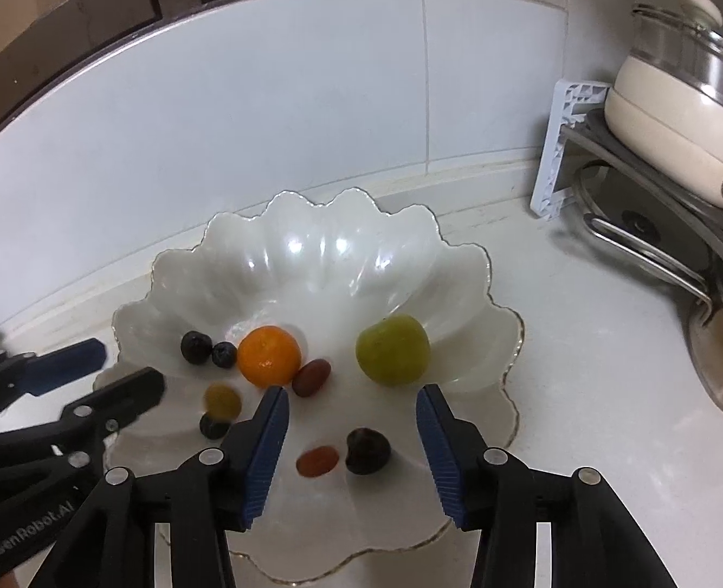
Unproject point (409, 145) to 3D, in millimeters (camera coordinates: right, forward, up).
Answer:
(48, 303, 145)

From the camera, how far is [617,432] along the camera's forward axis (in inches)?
7.33

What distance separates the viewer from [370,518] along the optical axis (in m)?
0.15

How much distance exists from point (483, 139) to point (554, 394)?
0.27m

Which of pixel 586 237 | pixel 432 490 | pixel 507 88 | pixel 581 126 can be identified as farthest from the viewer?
pixel 586 237

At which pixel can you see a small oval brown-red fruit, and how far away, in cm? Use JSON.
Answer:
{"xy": [311, 376], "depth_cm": 22.3}

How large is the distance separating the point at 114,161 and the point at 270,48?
0.16 m

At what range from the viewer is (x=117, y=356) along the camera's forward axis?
7.79 inches

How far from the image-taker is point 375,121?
0.898 feet

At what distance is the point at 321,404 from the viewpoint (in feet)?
0.73

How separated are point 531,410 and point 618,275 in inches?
8.05

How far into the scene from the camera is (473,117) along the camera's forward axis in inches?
11.68

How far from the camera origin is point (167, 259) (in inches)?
9.77

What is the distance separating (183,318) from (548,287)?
13.04 inches

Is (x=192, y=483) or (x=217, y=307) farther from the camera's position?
(x=217, y=307)

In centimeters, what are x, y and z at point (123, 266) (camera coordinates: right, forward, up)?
(-24.2, 27.7, 3.0)

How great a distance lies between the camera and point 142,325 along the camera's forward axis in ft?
0.73

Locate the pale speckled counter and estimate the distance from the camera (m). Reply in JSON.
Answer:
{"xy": [591, 364], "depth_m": 0.228}

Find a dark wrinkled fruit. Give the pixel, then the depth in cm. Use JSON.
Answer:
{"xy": [368, 452], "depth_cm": 17.9}

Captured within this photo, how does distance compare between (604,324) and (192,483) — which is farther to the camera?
(604,324)
